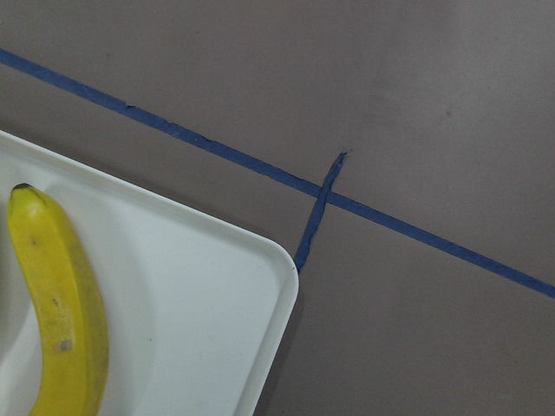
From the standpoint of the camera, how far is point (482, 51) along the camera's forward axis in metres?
0.363

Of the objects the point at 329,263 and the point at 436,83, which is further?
the point at 436,83

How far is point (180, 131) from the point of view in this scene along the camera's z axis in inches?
12.10

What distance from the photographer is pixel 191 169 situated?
30.5cm

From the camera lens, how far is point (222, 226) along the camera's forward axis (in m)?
0.295

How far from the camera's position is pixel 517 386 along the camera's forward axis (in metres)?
0.329

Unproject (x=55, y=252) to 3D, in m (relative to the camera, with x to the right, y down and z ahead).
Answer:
(-0.141, 0.027, 0.254)

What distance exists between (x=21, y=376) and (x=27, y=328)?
3.2 centimetres

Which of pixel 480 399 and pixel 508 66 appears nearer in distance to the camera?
pixel 480 399

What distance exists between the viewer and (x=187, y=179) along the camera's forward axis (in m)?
0.303

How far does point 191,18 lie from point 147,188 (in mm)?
140

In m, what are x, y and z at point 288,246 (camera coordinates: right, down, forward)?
(0.008, 0.028, 0.311)

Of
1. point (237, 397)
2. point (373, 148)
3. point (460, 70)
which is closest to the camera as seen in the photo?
point (237, 397)

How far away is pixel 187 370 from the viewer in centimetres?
28.5

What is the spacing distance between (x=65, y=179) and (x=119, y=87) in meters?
0.080

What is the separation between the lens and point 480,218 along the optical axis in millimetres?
342

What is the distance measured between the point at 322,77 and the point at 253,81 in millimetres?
57

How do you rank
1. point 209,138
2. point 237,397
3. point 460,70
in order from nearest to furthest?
1. point 237,397
2. point 209,138
3. point 460,70

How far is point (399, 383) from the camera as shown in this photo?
313 millimetres

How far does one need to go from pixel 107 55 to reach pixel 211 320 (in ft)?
0.700

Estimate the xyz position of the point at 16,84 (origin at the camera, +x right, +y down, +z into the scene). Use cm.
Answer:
(-18.9, -9.1, 29.1)

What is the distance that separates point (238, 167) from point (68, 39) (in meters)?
0.159
